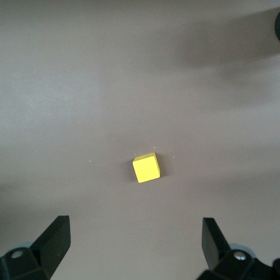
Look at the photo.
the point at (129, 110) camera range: 52 centimeters
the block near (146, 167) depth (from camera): 48 centimeters
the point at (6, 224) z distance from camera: 59 centimeters
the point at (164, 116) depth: 51 centimeters
